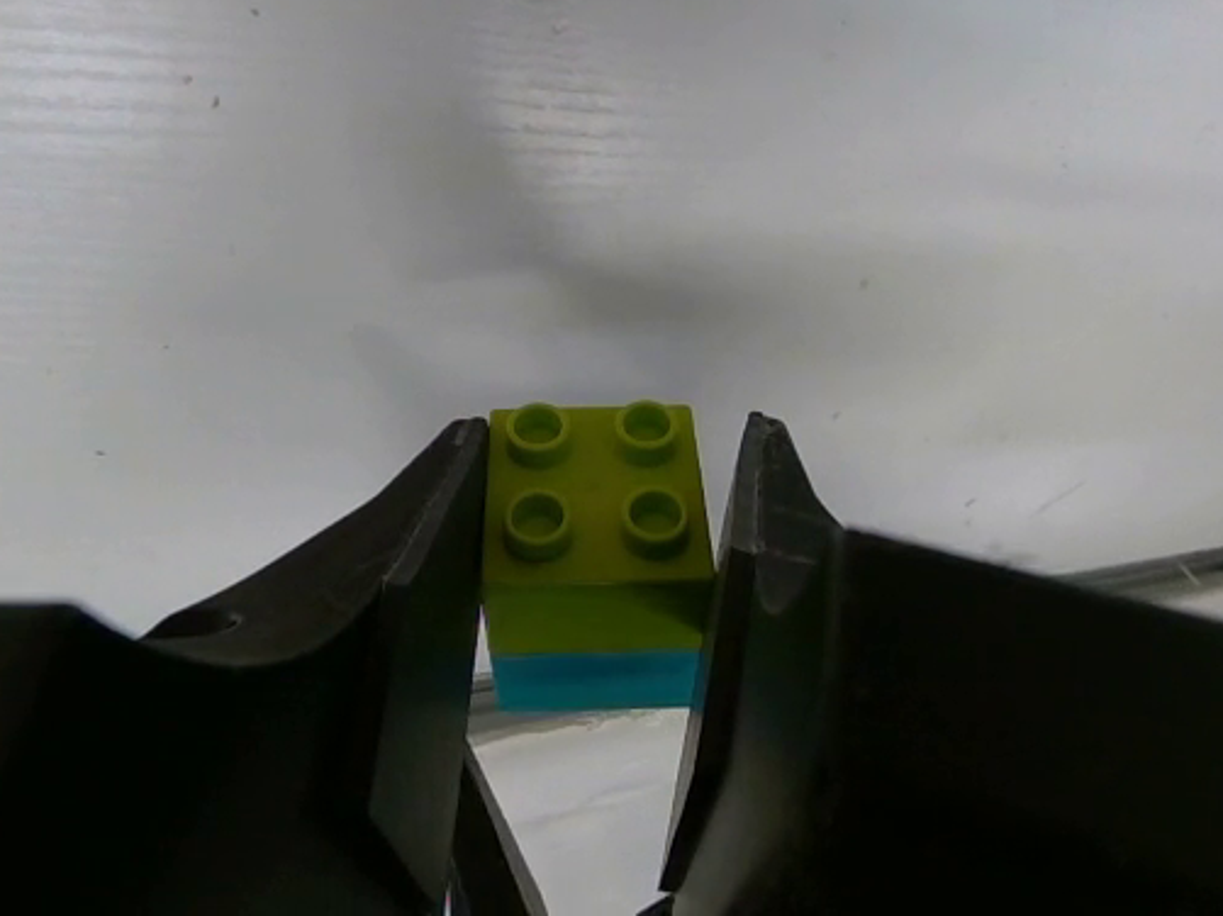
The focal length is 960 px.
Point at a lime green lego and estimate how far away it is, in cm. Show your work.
Location: (593, 503)
Endpoints: (594, 408), (599, 652)
Size in the image = sqrt((599 - 594)^2 + (652 - 408)^2) = 244 px
Real size ≈ 3.6 cm
Distance from the camera = focal length * real size / size in the image = 960 * 3.6 / 244 = 14.2 cm
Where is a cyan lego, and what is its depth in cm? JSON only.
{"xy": [588, 676], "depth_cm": 14.7}
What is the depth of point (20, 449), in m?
0.234
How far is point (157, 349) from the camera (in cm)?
22.8
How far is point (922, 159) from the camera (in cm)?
27.4
